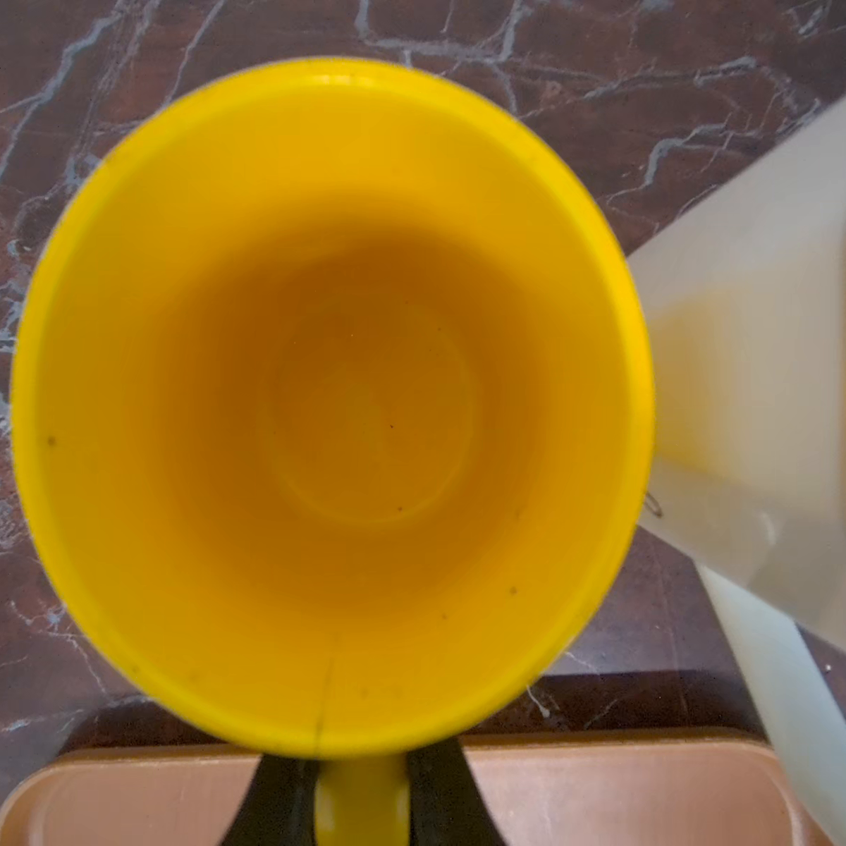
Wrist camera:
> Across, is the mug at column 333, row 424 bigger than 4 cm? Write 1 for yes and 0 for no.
1
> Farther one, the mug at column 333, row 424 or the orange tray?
the orange tray
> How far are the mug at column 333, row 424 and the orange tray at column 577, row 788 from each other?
13.5 cm
